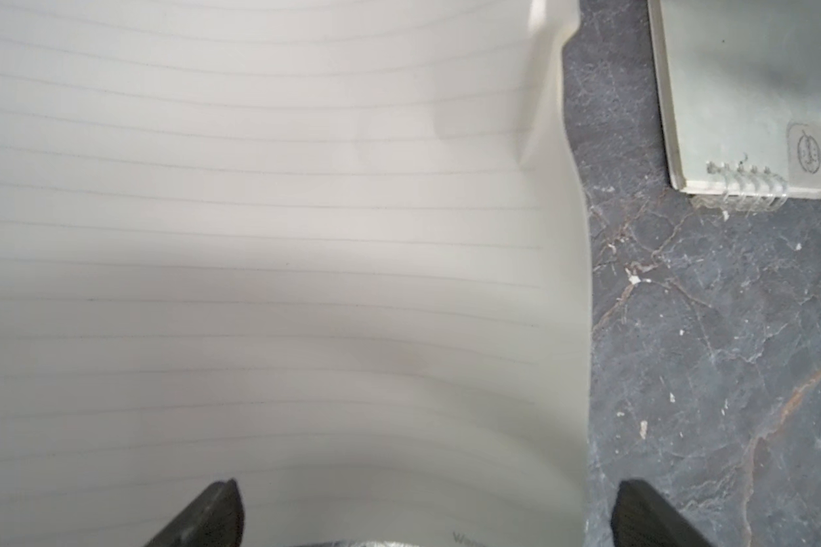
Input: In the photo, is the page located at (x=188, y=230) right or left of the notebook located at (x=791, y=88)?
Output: left
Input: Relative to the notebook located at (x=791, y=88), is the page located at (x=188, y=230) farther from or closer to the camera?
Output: closer
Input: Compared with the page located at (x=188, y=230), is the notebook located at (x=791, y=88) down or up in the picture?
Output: up
